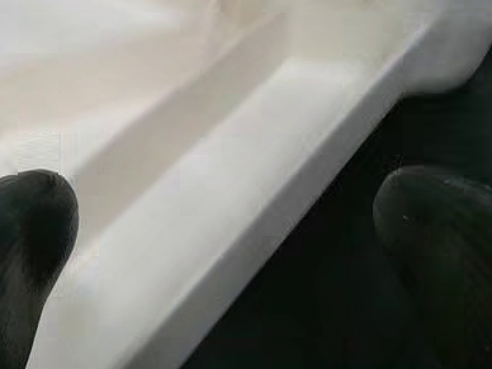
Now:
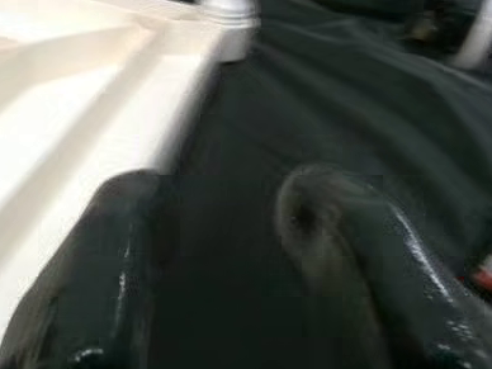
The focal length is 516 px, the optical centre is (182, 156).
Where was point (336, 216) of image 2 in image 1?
on the gripper
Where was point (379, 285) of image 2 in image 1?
on the gripper
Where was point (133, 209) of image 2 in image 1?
on the gripper
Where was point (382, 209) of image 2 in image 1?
on the gripper
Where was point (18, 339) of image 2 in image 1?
on the gripper
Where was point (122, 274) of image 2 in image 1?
on the gripper
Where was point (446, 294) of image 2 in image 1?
on the gripper
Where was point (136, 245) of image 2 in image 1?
on the gripper
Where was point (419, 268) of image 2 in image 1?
on the gripper
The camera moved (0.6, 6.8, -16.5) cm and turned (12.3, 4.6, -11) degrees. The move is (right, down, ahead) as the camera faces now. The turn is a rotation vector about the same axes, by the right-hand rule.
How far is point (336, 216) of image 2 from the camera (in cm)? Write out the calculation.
Match in image 1: it moves with the camera, so can't triangulate
Depth ≈ 7.7 cm
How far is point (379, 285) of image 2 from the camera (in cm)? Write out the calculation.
Match in image 1: it moves with the camera, so can't triangulate
Depth ≈ 6.4 cm
